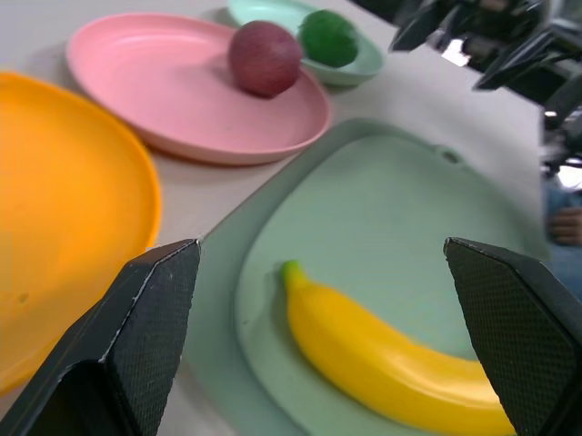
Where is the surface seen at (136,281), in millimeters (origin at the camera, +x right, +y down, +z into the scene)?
(-29, 12, 68)

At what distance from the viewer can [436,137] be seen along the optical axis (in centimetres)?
38.8

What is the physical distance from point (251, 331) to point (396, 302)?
8.8 cm

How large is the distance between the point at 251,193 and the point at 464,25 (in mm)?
225

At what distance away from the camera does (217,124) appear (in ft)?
0.878

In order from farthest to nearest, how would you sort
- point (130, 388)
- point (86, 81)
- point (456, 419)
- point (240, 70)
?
point (240, 70)
point (86, 81)
point (456, 419)
point (130, 388)

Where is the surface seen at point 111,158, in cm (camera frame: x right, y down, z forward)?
(-10.0, -3.5, 19.9)

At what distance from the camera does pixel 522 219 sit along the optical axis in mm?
327

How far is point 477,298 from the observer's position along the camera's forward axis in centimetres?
8.4

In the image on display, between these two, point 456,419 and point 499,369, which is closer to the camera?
point 499,369

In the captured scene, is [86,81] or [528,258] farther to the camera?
[86,81]

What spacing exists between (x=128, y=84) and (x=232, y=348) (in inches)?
8.32

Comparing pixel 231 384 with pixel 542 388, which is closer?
pixel 542 388

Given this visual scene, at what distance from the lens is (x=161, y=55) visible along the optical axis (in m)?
0.305

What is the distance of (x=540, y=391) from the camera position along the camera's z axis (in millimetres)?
63

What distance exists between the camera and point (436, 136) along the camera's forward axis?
39.0cm

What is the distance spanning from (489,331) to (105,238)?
16.1cm

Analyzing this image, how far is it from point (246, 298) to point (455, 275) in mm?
104

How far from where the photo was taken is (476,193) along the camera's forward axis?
327 mm

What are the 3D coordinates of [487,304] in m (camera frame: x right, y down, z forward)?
(0.045, 0.019, 0.080)

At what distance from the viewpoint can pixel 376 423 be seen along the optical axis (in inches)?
5.97

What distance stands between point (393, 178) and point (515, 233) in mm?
118

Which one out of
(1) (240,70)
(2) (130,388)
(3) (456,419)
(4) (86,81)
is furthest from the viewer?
(1) (240,70)
